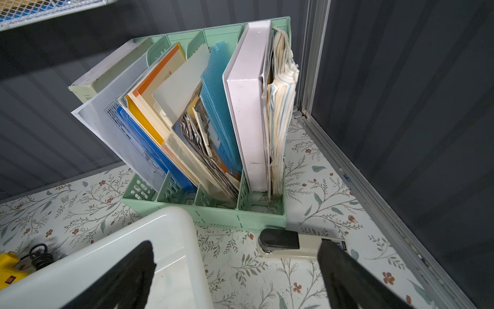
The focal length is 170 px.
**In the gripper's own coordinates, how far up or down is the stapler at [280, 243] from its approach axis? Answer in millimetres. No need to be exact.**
down 173mm

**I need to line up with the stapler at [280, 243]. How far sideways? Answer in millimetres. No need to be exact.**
right 68mm

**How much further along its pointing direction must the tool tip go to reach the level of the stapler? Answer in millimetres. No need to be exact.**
135mm

